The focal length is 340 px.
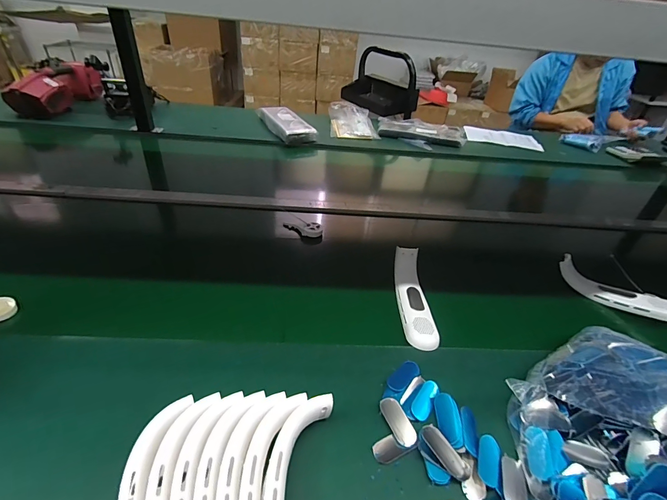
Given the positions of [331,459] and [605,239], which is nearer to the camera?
[331,459]

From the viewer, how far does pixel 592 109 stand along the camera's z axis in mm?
1546

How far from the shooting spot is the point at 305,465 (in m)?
0.364

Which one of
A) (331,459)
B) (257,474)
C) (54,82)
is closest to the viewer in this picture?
(257,474)

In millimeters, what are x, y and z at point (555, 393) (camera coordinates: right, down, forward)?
(261, 168, 399)

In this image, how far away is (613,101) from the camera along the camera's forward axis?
1539 millimetres

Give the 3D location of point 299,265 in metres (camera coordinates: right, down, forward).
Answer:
(-0.162, 0.074, 1.611)

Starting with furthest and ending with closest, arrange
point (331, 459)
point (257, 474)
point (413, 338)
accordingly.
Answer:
1. point (413, 338)
2. point (331, 459)
3. point (257, 474)

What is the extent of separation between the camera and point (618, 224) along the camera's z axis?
2.860ft

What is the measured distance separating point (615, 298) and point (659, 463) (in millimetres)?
347

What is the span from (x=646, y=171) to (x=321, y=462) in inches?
60.53

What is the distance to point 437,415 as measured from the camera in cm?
42.5

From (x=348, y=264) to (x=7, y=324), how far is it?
125.7 centimetres

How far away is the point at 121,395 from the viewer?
42.7cm

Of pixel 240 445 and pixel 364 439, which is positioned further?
pixel 364 439

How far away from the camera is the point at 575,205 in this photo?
5.118 ft

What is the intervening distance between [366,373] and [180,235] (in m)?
1.157

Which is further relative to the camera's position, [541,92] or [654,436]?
[541,92]

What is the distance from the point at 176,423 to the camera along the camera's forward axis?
0.351m

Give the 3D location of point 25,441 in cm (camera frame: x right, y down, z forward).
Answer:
(-33.0, 20.6, 36.3)

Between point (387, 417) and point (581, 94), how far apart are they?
1.797 meters

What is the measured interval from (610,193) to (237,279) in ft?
5.241

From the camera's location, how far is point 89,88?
1.270 meters
